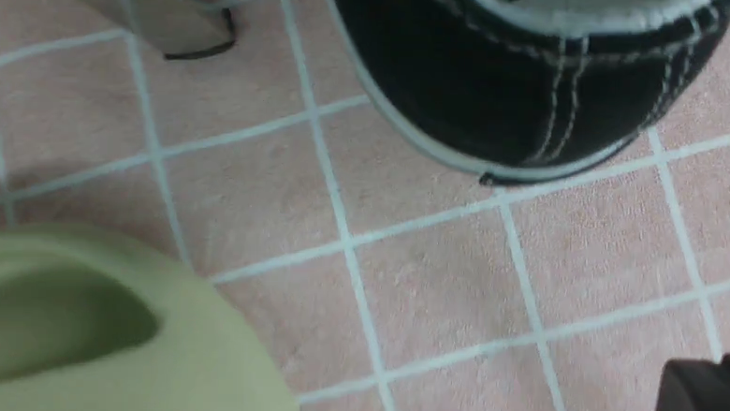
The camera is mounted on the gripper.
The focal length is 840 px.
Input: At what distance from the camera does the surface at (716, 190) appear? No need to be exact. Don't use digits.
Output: twenty-four centimetres
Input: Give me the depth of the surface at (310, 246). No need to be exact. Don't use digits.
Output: twenty-five centimetres
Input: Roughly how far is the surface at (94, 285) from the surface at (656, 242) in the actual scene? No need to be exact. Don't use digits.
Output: sixteen centimetres
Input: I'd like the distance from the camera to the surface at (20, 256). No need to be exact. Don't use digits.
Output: twenty-four centimetres
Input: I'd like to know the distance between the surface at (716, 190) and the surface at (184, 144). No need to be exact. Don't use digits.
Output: sixteen centimetres
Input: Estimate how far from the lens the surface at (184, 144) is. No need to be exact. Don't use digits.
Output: twenty-six centimetres
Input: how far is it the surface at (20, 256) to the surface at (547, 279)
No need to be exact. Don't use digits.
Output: fifteen centimetres
